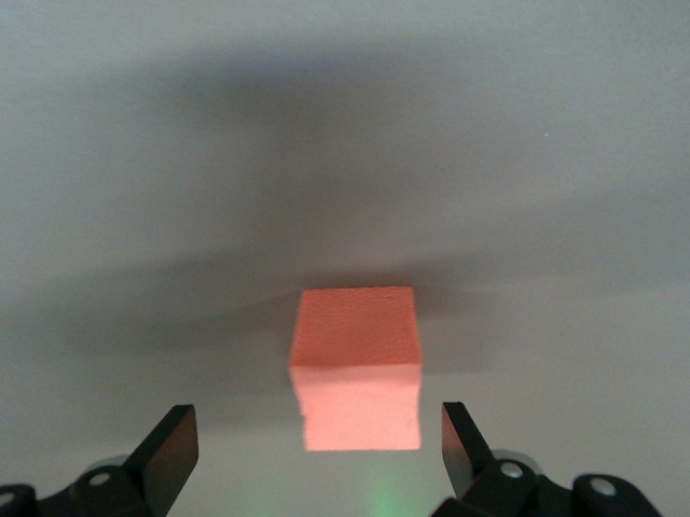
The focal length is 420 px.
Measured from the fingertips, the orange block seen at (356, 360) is 0.037 m away.
